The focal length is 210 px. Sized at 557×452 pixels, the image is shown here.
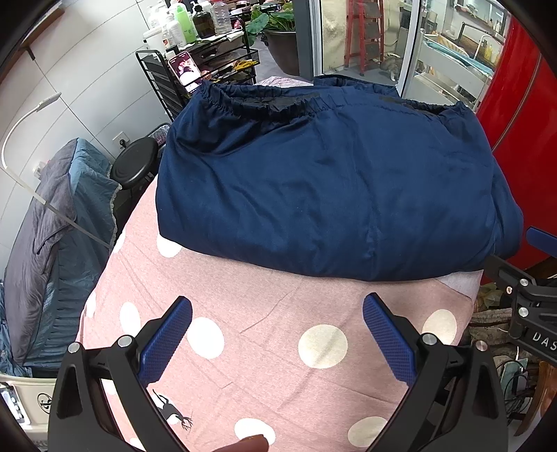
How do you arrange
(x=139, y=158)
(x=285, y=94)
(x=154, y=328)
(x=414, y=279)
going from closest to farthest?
(x=154, y=328) → (x=414, y=279) → (x=285, y=94) → (x=139, y=158)

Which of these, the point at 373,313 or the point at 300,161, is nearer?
the point at 373,313

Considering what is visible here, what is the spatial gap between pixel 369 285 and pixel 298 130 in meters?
0.239

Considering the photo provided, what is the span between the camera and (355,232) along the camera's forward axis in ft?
0.746

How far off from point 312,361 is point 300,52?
209.0cm

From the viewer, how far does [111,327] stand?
1.096 ft

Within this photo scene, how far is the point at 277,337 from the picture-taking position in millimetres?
290

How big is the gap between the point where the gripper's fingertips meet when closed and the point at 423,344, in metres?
0.089

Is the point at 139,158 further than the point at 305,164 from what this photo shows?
Yes

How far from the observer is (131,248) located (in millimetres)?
392

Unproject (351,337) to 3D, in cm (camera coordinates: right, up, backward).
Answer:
(10.2, -14.4, -26.8)

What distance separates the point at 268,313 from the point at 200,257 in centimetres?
15.1

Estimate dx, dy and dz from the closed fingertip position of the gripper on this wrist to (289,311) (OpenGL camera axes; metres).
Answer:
(0.015, -0.075, -0.169)

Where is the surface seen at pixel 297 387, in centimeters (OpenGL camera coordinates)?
(2.6, -21.9, -25.3)

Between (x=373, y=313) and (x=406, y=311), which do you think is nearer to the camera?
(x=373, y=313)

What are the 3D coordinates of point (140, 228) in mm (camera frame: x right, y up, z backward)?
(-305, 15, -402)

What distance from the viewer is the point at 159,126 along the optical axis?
1095 mm

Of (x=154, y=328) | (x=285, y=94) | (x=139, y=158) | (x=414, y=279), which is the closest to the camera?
(x=154, y=328)

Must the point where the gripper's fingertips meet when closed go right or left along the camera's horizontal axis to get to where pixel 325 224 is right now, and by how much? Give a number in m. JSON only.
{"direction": "right", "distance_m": 0.052}

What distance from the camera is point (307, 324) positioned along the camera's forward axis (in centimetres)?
28.9

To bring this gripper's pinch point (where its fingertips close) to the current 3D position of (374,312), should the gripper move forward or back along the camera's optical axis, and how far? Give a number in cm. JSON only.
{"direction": "back", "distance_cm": 3.5}

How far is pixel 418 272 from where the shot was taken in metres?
0.221

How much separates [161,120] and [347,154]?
1.334 metres

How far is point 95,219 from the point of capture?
653mm

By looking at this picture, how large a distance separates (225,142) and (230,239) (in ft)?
0.462

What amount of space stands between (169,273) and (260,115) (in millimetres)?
306

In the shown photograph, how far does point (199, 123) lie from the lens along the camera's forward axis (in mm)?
248
